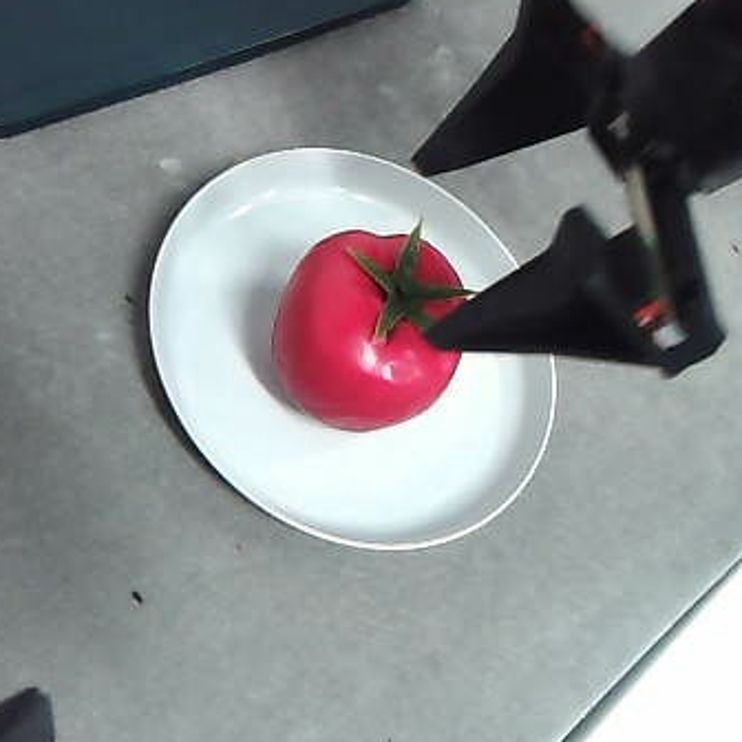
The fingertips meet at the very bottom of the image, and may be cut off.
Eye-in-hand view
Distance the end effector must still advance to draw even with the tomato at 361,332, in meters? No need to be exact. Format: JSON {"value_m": 0.27}
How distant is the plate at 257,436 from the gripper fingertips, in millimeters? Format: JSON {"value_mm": 301}
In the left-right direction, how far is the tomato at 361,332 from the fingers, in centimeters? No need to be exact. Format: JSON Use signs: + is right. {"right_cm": -3}
